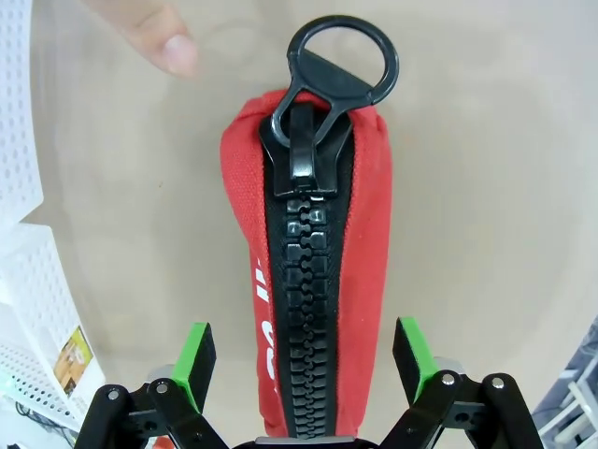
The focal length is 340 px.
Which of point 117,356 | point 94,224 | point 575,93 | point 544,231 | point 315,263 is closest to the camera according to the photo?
point 315,263

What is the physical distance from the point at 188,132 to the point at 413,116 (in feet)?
0.43

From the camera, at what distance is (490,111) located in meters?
0.17

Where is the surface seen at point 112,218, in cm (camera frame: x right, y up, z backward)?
(-13.9, 0.9, -22.2)

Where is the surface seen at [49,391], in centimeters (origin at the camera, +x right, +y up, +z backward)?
(-28.6, -18.1, -27.5)

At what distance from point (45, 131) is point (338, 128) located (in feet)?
0.75

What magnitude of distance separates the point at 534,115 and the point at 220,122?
0.19 metres

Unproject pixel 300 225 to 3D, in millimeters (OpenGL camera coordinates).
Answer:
(-1, 2, -111)

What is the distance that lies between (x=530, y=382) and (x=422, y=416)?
0.29m

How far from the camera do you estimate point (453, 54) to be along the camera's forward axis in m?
0.16

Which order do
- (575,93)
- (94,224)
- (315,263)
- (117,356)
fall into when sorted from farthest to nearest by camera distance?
(117,356) > (94,224) > (575,93) > (315,263)

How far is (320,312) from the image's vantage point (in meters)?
0.12

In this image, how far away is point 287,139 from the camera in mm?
110

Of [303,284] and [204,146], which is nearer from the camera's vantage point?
[303,284]

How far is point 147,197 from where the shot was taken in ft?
0.70

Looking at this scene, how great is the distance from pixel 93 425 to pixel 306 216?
9.2 centimetres

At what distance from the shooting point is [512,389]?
0.08m

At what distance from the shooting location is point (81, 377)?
25.9 cm

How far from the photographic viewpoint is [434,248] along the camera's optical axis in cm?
20.9

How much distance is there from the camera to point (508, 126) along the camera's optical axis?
0.558ft

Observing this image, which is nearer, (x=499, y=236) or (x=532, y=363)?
(x=499, y=236)

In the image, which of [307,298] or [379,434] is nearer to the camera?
[307,298]

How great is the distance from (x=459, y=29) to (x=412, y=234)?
0.13 meters
